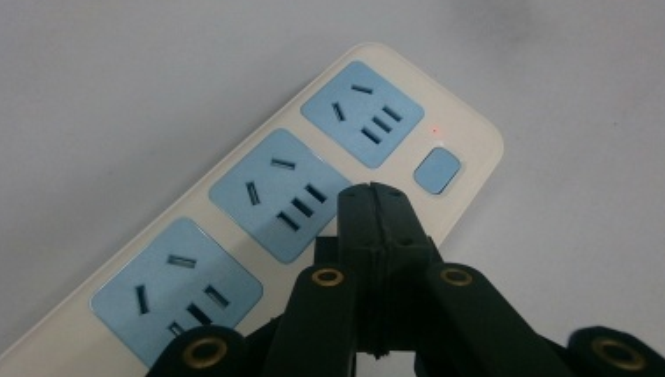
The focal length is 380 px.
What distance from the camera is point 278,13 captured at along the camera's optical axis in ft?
0.611

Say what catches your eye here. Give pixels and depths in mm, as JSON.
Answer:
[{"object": "cream power strip", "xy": [260, 218], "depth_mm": 116}, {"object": "blue switch", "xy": [437, 170], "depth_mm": 132}]

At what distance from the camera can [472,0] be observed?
20.8 centimetres

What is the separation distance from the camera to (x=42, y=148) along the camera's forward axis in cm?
14.5

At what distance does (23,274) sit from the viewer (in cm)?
12.8

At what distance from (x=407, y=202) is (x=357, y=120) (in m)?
0.050

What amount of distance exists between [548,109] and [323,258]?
0.513 feet

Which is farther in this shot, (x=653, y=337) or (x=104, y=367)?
(x=653, y=337)

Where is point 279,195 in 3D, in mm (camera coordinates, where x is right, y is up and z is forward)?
(-16, -2, 119)

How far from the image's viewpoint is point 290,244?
0.374ft

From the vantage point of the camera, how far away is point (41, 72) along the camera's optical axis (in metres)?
0.157

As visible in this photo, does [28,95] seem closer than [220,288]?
No

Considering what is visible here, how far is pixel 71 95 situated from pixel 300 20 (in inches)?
4.18

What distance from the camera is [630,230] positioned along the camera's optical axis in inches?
6.57

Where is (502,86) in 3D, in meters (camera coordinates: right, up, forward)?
(0.084, 0.050, 0.188)

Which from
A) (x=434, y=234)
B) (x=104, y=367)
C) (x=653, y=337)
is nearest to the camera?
(x=104, y=367)

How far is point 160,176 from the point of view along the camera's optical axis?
0.147 metres

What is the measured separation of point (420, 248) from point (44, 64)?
0.172 meters
